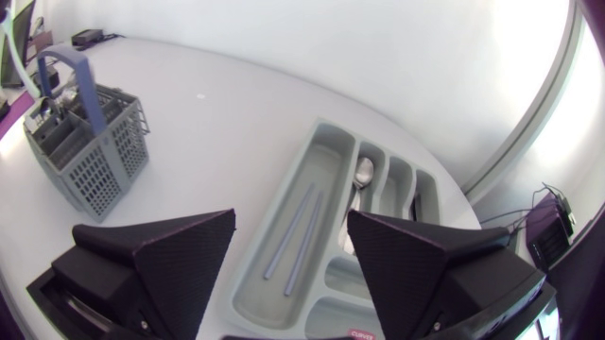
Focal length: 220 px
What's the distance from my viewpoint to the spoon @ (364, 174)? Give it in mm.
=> Approximately 377 mm.
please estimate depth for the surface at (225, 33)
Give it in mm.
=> Depth: 604 mm.
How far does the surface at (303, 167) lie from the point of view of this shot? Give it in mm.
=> Roughly 374 mm.
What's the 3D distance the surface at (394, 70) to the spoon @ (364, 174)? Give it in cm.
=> I get 38.2 cm.
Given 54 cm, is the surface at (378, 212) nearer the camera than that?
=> Yes.
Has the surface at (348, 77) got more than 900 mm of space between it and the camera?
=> No.
